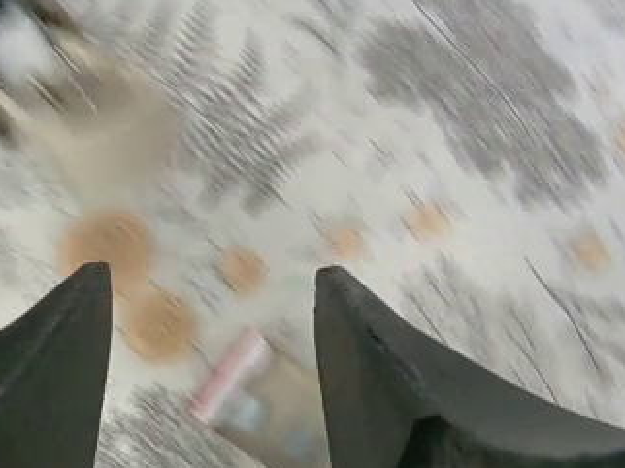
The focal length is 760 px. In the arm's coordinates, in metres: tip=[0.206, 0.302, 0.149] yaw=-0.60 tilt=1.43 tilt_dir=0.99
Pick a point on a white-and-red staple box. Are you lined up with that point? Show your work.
White-and-red staple box: at (266, 393)
Spot straight below the gripper: (258, 450)
Error right in the image ≈ 0.003 m
Error up in the image ≈ 0.022 m
Image right, in the arm's axes = (cos(yaw), sin(yaw)) = (cos(-0.60), sin(-0.60)) = (0.825, -0.565)
Image up, in the arm's axes = (-sin(yaw), cos(yaw)) = (0.565, 0.825)
Move = error right × image right + error up × image up = 0.003 × (0.825, -0.565) + 0.022 × (0.565, 0.825) = (0.015, 0.016) m
Target = tip + move = (0.206, 0.302) + (0.015, 0.016) = (0.221, 0.318) m
Distance to move = √(0.015² + 0.016²) = 0.022 m
Lined up (within 0.02 m)? 0.022 ≥ 0.02, so no
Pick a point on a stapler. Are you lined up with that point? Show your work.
Stapler: at (63, 96)
Spot straight below the gripper: (258, 450)
Error right in the image ≈ -0.031 m
Error up in the image ≈ 0.040 m
Image right, in the arm's axes = (cos(yaw), sin(yaw)) = (cos(-0.60), sin(-0.60)) = (0.825, -0.565)
Image up, in the arm's axes = (-sin(yaw), cos(yaw)) = (0.565, 0.825)
Move = error right × image right + error up × image up = -0.031 × (0.825, -0.565) + 0.040 × (0.565, 0.825) = (-0.003, 0.051) m
Target = tip + move = (0.206, 0.302) + (-0.003, 0.051) = (0.203, 0.353) m
Distance to move = √((-0.003)² + 0.051²) = 0.051 m
Lined up (within 0.02 m)? 0.051 ≥ 0.02, so no
